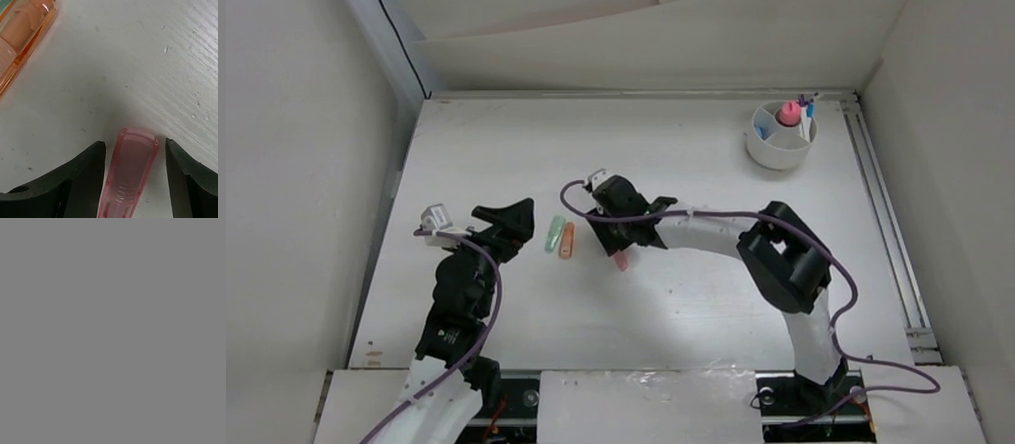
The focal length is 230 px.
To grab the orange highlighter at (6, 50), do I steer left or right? left
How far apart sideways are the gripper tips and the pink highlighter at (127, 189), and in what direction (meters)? 0.005 to the left
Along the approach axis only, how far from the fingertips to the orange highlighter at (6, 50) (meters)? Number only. 0.029
